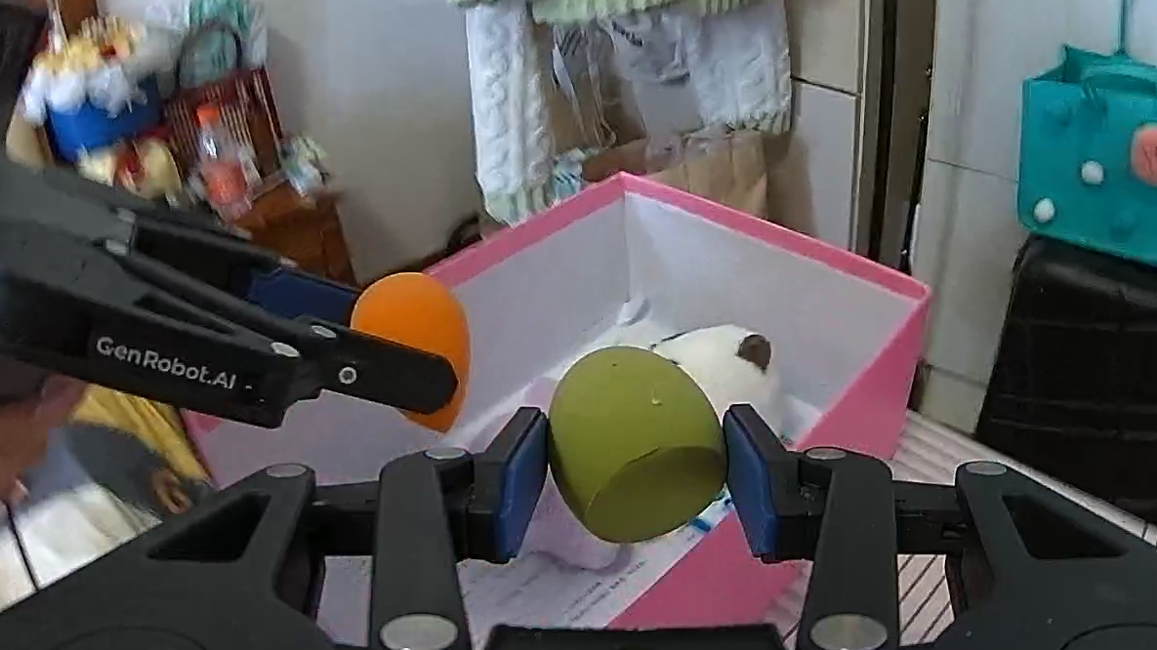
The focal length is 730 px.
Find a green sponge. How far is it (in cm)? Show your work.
Pixel: (638, 454)
Endpoints: (554, 480), (709, 402)
Size in pixels = √((709 − 554)² + (480 − 402)²) = 174 px
Actual size ≈ 3.4 cm
Depth = focal length × actual size / size in pixels = 730 × 3.4 / 174 = 14.3 cm
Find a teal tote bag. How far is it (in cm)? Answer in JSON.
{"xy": [1136, 159], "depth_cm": 62.9}
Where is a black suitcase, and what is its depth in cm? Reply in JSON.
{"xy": [1126, 370], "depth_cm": 69.5}
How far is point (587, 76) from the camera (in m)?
1.53
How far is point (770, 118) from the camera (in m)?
1.23
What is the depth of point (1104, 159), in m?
0.67
